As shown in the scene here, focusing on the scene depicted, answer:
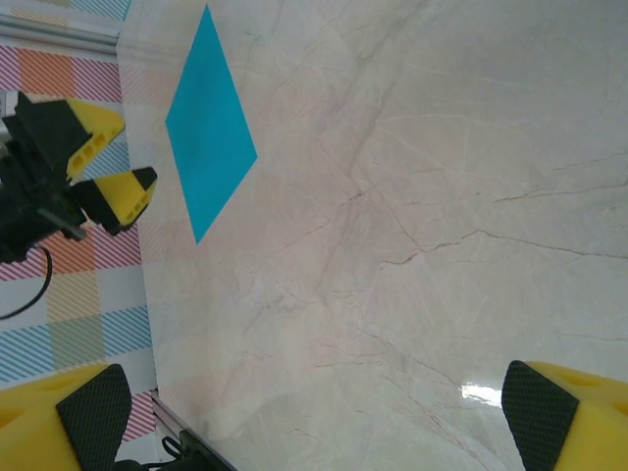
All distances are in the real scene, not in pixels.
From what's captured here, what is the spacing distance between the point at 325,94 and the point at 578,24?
15.3 cm

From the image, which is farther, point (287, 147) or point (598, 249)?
point (287, 147)

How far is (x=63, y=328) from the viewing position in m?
0.719

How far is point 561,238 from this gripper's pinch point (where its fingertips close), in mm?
124

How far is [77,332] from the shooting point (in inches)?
28.79

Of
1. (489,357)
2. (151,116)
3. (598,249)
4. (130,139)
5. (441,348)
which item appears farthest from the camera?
(130,139)

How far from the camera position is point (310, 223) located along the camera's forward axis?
293mm

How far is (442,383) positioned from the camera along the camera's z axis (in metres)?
0.210

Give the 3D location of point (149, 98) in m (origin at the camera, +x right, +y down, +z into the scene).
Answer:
(-0.256, -0.221, 0.613)

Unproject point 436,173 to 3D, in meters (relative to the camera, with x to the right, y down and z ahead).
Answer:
(0.066, -0.033, 0.201)

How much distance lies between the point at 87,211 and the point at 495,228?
0.368 metres

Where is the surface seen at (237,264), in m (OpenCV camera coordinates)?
(-0.075, 0.029, 0.403)

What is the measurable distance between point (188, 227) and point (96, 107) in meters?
0.236

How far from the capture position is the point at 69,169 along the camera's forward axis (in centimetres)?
28.1

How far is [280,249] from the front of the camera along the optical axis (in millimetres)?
333

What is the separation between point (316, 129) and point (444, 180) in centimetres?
11.3

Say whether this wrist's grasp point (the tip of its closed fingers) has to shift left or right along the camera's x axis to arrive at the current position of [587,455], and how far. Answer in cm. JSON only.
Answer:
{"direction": "right", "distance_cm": 4.6}

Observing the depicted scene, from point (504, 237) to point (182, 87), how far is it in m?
0.445

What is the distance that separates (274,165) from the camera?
327 millimetres

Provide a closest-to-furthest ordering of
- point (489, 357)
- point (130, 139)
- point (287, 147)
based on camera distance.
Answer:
point (489, 357), point (287, 147), point (130, 139)

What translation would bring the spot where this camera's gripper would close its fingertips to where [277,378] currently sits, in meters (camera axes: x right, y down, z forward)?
(-0.031, 0.097, 0.266)

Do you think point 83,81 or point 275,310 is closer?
point 275,310

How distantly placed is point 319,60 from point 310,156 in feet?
0.217

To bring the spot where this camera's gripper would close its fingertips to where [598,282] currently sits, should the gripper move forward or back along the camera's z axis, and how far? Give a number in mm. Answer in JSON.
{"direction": "forward", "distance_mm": 54}

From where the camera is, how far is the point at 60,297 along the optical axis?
28.43 inches

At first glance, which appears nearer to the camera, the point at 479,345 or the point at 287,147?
the point at 479,345

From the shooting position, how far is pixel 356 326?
10.31 inches
